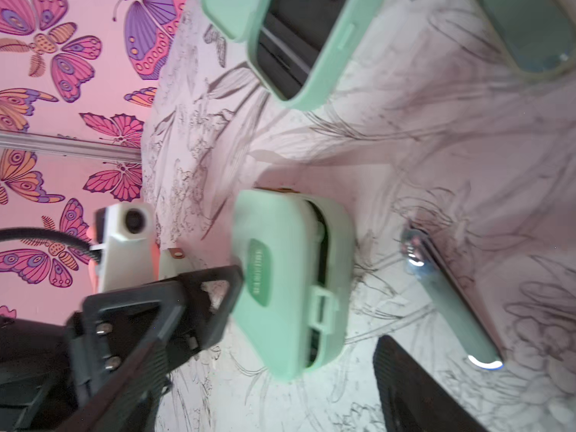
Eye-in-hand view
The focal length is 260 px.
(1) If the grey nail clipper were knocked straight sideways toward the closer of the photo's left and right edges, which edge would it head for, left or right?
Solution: right
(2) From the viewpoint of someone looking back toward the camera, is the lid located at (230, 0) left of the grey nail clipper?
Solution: no
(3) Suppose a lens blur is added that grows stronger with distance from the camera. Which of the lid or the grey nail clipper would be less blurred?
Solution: the grey nail clipper
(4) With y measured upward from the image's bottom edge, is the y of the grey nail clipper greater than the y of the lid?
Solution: no
